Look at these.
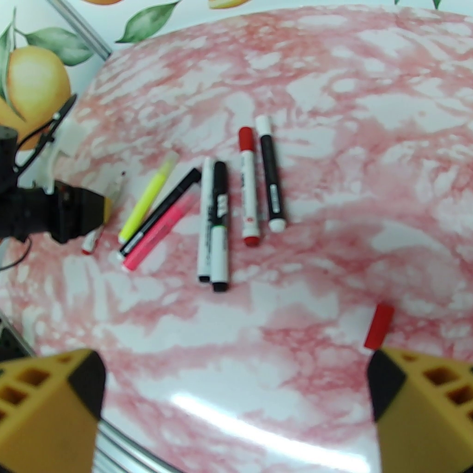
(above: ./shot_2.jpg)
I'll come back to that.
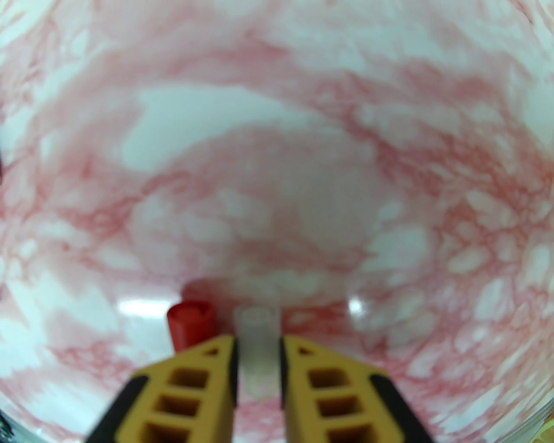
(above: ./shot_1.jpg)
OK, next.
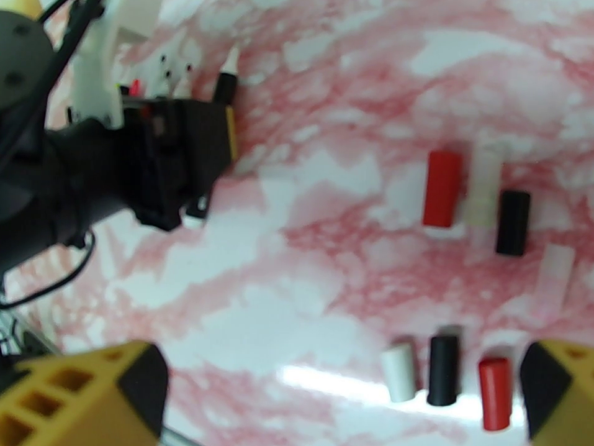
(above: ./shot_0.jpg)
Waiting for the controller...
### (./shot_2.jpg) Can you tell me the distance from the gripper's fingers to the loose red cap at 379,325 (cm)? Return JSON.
{"estimate_cm": 16.7}

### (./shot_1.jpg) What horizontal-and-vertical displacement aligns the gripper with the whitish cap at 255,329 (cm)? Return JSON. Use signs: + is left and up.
{"left_cm": 0.4, "up_cm": 1.2}

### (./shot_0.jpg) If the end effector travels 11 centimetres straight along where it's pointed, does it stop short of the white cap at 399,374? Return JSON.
{"estimate": false}

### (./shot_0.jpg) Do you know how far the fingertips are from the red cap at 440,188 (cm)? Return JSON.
{"estimate_cm": 12.5}

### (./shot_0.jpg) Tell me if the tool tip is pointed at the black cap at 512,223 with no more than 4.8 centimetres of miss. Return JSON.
{"estimate": false}

